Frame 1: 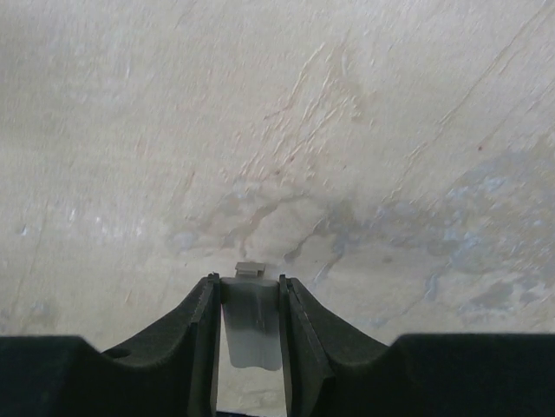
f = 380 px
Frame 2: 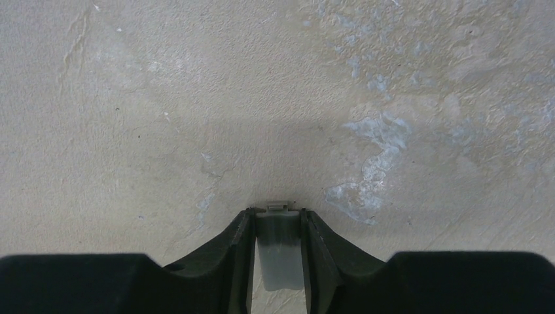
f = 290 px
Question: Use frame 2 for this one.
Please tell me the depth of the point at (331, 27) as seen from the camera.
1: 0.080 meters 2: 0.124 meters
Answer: 2

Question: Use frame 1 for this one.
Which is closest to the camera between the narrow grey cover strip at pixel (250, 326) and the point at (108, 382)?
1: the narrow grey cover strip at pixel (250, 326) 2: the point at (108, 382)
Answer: 2

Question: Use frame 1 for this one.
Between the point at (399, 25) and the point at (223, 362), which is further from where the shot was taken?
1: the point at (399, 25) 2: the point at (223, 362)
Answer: 2

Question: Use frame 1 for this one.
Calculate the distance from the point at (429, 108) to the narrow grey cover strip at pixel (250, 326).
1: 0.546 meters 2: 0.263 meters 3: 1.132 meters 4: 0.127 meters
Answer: 4

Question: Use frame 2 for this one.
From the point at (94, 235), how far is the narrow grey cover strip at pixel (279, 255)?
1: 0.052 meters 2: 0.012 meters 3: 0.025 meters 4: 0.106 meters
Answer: 4

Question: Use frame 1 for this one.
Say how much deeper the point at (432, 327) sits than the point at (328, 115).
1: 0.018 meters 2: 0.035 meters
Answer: 2

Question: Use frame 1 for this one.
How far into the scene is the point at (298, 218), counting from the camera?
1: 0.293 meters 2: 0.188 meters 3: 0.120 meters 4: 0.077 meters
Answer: 2

